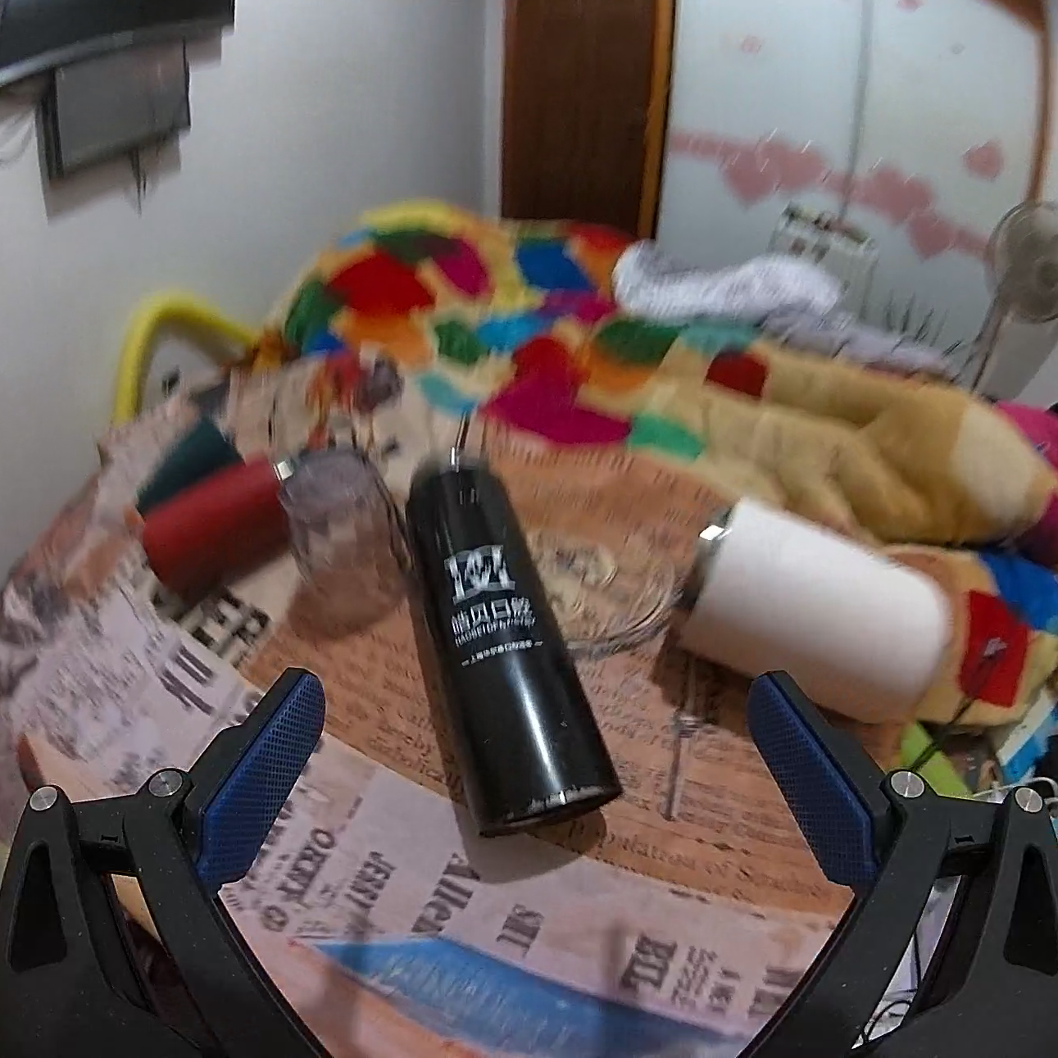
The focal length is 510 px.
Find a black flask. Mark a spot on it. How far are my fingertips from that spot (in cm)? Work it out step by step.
Where the fingertips would meet: pixel (535, 674), depth ≈ 12.9 cm
Black flask: pixel (531, 752), depth ≈ 17.5 cm
Forward = object depth − fingertip depth = 17.5 − 12.9 = 4.6 cm
Right of the fingertips ≈ -0.1 cm
Down from the fingertips ≈ 4.4 cm
Total distance = √(forward² + right² + down²) = √(4.6² + (-0.1)² + 4.4²) = 6.4 cm
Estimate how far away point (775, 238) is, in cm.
129.9
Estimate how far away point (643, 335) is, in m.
0.679
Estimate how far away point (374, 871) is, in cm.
18.9
